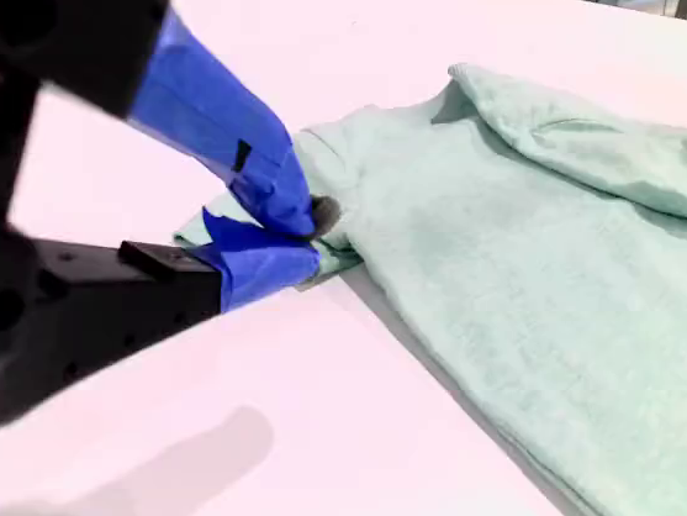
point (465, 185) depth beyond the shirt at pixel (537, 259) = 46 millimeters
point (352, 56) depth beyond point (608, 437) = 282 millimeters
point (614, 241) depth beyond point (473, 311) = 27 millimeters
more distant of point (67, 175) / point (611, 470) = point (67, 175)
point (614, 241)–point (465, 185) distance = 66 millimeters
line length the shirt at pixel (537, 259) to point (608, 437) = 74 millimeters
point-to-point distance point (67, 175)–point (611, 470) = 250 millimeters
